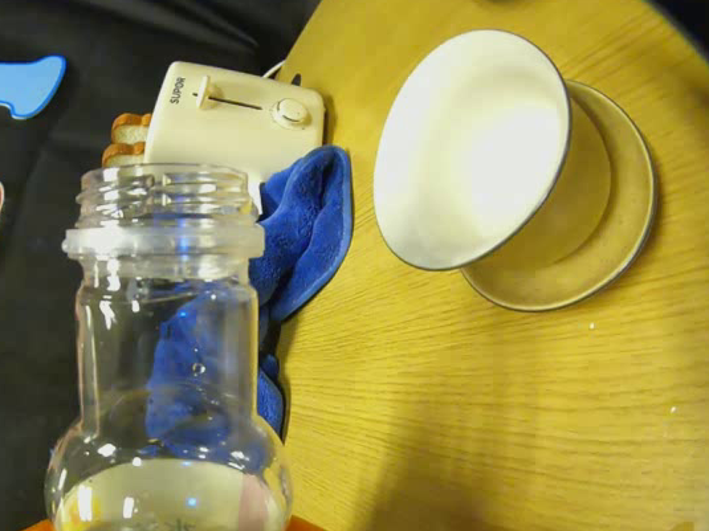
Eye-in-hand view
From this vantage point, how far off is the surface at column 49, row 186? Round it. 43 cm.
Estimate how far from the lens the desk @ column 520, row 411 is. Round it. 14 cm.
What distance is the bottle @ column 167, row 476 from the camera at? Round it. 6 cm.
Depth comparison between the surface at column 517, row 347 and the surface at column 321, row 379: which is farther? The surface at column 321, row 379.
